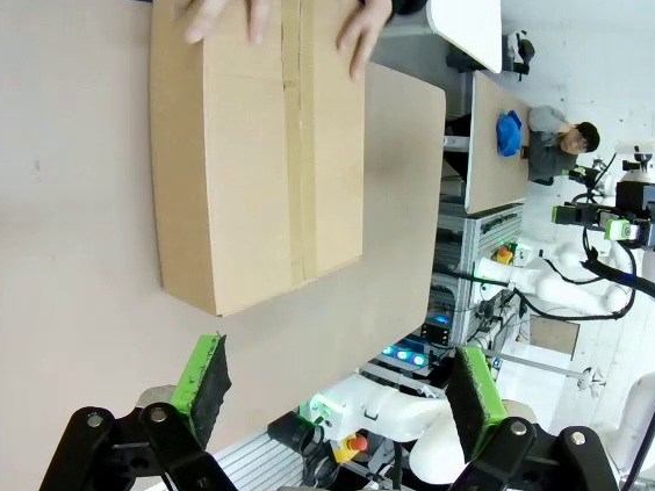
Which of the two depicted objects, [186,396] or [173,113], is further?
[173,113]

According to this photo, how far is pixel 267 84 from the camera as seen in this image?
1.303ft

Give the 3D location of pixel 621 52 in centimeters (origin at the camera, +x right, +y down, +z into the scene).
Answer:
(211.4, -137.7, 226.5)

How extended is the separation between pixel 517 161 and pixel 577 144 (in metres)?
0.43

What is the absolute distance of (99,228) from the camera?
38.4 centimetres

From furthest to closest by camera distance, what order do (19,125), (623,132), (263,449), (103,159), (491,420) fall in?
(623,132)
(263,449)
(103,159)
(19,125)
(491,420)

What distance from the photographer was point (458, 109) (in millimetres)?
3100

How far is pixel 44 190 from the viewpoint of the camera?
1.096 feet

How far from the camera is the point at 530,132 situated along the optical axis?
2327 mm

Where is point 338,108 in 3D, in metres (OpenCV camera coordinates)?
(0.014, -0.164, 0.487)

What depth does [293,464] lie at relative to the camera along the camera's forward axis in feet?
3.25

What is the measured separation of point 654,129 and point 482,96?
1.80 meters

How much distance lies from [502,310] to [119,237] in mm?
2255

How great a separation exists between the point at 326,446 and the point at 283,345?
557 mm

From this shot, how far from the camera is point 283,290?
46.9 cm

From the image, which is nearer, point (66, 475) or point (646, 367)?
point (66, 475)

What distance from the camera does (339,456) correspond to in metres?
1.04

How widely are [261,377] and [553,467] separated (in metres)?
0.58

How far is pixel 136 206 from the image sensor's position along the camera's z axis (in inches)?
16.25

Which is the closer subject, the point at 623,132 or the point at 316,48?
the point at 316,48

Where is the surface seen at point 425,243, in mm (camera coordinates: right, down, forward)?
(235, -6, 991)

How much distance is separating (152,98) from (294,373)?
0.48 meters

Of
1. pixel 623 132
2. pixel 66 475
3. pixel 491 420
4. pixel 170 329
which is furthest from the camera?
pixel 623 132
